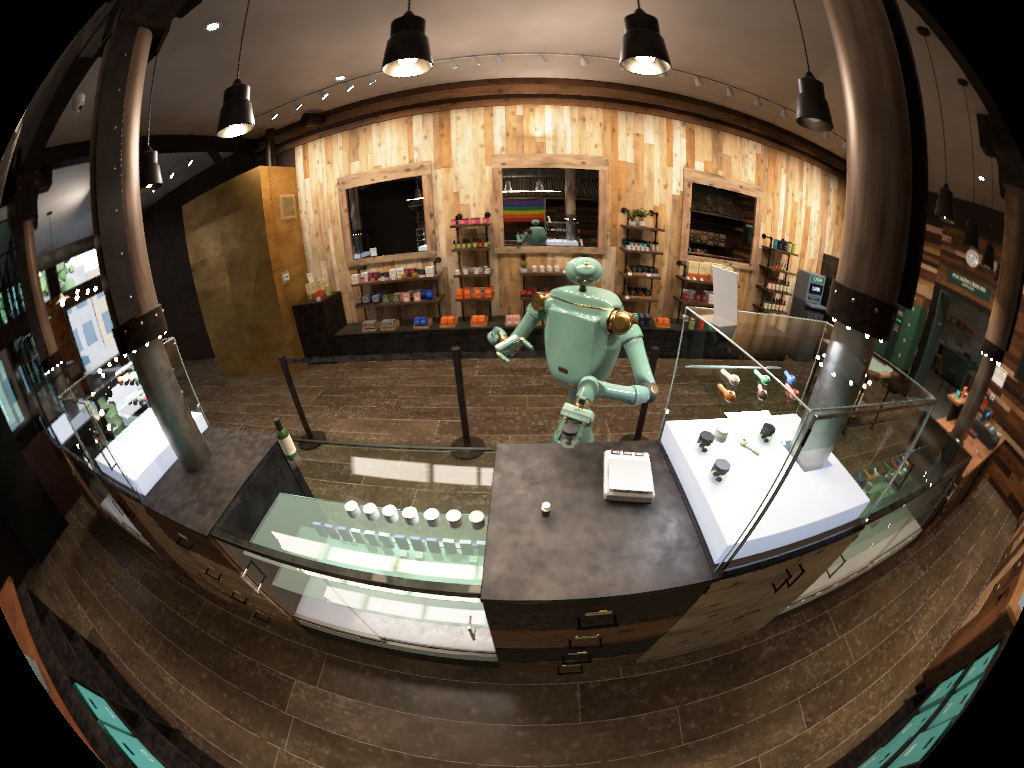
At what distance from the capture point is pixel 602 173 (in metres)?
3.718

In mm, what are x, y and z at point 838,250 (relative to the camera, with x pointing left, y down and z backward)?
(-6033, -2467, -3757)

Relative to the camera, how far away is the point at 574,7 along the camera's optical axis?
1.425 meters

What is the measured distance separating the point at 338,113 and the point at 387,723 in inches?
244.83

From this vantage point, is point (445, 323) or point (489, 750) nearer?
point (489, 750)

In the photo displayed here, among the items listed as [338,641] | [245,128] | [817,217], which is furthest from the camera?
[817,217]

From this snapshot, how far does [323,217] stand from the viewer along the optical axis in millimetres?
4070

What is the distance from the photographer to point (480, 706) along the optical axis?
1.121 meters

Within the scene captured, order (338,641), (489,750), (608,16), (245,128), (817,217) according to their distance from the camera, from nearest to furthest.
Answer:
(245,128)
(489,750)
(338,641)
(608,16)
(817,217)

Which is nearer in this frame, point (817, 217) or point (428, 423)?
point (428, 423)

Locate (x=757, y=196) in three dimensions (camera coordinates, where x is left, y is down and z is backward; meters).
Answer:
(-3.720, -2.842, -3.582)

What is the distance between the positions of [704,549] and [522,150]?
455.5cm

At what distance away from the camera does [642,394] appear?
1.245m

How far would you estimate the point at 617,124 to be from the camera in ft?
11.081

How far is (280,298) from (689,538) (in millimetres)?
5145

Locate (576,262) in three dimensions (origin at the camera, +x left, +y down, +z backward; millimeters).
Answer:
(-278, -523, -1368)

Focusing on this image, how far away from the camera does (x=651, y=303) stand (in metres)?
4.622

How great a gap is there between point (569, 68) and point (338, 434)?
4935 millimetres

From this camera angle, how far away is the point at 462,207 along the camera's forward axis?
406.2 centimetres

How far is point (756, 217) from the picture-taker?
3.749 meters

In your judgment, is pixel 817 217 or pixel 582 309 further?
pixel 817 217

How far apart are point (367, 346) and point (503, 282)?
2161 mm

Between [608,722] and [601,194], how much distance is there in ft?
16.747
